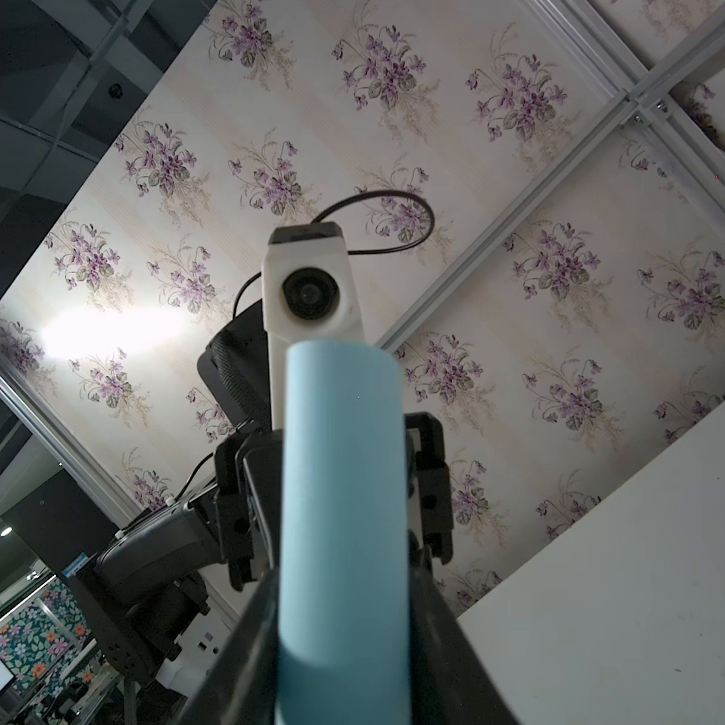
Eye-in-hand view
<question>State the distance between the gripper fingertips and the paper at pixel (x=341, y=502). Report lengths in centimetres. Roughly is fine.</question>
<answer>3 centimetres</answer>
